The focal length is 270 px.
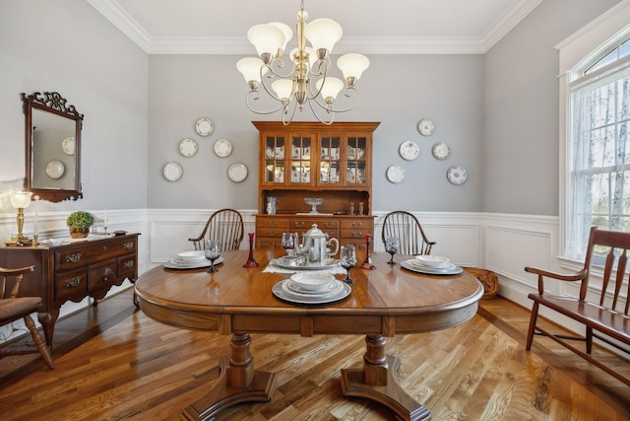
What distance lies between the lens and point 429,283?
1.28 metres

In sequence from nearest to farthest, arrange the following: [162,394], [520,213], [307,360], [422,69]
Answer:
[162,394] → [307,360] → [520,213] → [422,69]

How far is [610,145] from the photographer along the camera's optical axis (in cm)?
212

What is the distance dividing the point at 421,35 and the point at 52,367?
15.9ft

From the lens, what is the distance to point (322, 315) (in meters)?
0.99

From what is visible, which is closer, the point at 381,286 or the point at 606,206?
the point at 381,286

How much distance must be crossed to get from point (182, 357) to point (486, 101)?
4.39 m

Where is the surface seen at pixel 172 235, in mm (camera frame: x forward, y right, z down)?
(3736, -1968, 341)

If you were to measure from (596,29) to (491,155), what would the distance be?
1525mm

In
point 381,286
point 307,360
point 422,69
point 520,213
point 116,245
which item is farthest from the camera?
point 422,69

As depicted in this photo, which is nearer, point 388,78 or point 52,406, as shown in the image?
point 52,406

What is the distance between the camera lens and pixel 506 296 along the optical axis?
10.3ft

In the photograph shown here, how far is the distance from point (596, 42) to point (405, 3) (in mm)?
1739

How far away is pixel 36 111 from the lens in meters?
2.29

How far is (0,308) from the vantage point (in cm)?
154

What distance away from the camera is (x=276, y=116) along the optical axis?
12.1 feet

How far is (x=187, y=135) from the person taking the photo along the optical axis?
12.2 ft

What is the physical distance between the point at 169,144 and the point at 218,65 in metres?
1.27

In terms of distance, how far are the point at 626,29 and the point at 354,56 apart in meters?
2.05

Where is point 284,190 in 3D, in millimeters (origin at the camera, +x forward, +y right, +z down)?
(3664, -407, -267)

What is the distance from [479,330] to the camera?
7.58 ft

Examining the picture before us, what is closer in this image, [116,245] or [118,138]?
[116,245]

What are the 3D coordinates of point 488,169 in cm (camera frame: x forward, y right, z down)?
(355, 228, -54)
